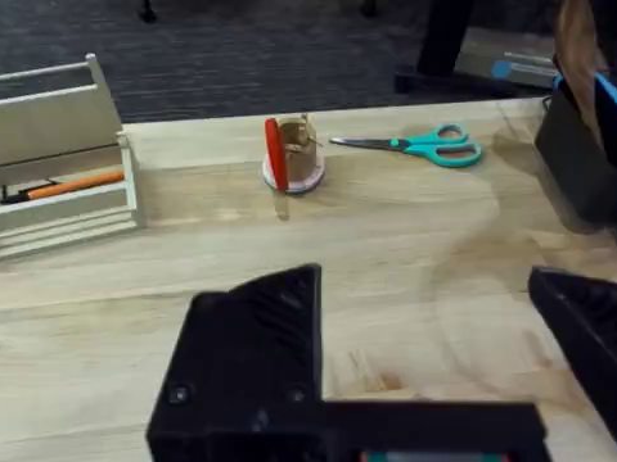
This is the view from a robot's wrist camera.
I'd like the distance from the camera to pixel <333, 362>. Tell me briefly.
Pixel <333, 362> sits 48.8 cm from the camera.
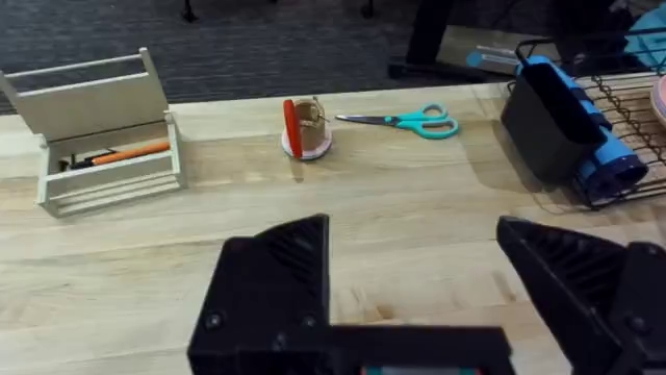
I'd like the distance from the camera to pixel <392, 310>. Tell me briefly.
Pixel <392, 310> sits 48.3 cm from the camera.
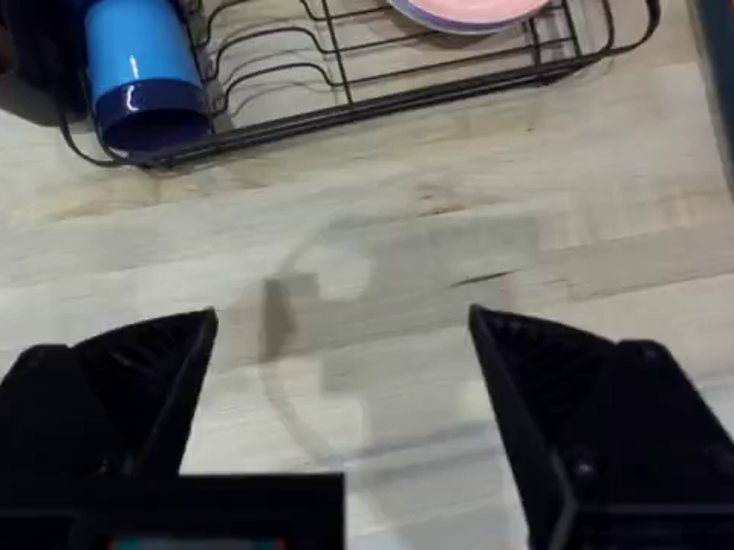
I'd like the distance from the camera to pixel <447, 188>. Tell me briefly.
Pixel <447, 188> sits 45.7 cm from the camera.
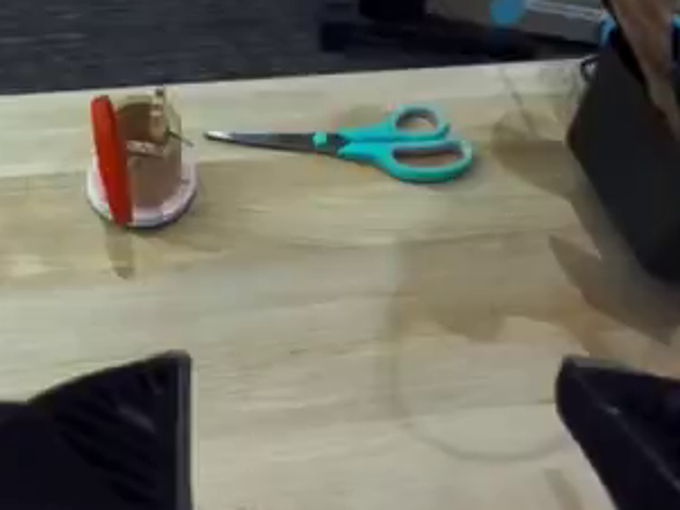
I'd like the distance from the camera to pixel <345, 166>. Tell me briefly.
Pixel <345, 166> sits 66.1 cm from the camera.
